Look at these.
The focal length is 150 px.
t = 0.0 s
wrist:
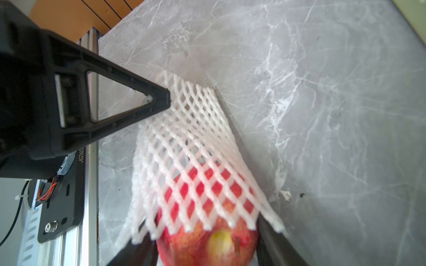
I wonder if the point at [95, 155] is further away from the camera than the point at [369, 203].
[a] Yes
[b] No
a
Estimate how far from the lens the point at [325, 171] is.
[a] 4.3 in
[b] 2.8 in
a
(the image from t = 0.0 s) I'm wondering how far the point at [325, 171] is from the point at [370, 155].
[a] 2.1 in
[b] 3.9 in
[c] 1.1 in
c
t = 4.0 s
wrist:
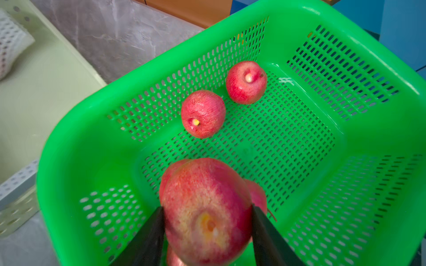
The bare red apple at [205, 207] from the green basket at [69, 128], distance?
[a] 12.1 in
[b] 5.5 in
b
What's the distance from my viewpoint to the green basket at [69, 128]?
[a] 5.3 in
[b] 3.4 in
a
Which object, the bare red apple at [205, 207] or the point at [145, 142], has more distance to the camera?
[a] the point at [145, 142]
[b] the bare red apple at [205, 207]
a
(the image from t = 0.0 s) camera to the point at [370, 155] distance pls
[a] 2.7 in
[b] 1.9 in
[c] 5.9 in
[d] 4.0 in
d
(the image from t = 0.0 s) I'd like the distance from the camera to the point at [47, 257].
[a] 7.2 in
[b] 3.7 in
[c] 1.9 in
a
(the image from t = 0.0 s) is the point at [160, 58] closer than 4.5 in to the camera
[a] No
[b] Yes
a
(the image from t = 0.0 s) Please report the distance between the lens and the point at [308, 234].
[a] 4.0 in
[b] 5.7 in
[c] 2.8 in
a
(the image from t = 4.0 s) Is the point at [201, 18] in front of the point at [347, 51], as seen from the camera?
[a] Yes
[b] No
b
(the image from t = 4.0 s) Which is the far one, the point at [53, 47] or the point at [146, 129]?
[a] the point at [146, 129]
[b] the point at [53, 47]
b
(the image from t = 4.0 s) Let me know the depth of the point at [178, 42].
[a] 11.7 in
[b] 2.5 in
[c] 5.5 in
a
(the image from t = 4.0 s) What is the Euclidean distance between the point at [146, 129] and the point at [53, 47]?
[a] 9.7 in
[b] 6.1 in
a
